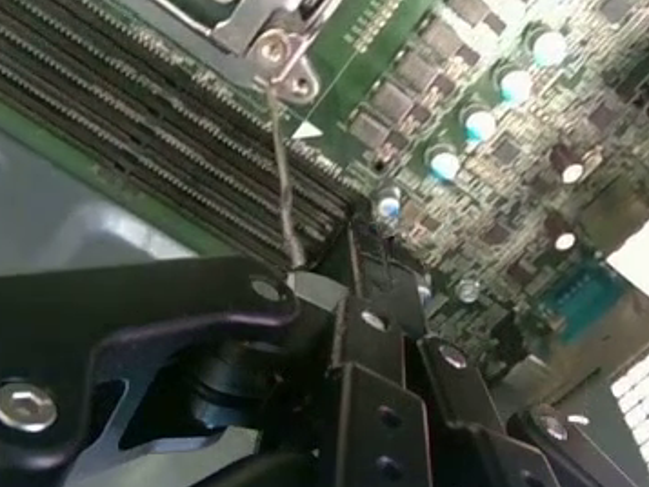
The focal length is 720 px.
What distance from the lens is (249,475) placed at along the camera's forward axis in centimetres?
7.9

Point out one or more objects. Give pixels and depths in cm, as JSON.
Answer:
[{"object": "raised locking lever", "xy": [279, 164], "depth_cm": 21.2}]

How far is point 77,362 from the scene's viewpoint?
0.08m

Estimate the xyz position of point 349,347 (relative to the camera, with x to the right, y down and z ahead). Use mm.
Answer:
(4, 16, 107)

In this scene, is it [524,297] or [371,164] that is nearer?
[371,164]

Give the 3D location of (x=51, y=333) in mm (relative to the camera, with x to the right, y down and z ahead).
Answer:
(-30, 10, 80)

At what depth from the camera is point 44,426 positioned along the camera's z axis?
6.7 cm

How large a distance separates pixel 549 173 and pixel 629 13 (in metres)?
0.05

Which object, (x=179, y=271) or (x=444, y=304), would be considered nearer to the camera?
(x=179, y=271)

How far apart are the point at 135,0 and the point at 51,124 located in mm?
45

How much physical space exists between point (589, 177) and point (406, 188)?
54 millimetres

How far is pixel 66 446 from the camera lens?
2.64 inches

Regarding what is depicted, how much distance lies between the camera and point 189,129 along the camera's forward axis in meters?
0.21

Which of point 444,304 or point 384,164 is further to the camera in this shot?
point 444,304

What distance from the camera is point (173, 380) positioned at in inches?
4.14

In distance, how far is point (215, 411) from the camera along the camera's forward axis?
0.346ft

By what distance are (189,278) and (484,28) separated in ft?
0.42

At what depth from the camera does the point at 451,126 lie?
209 mm
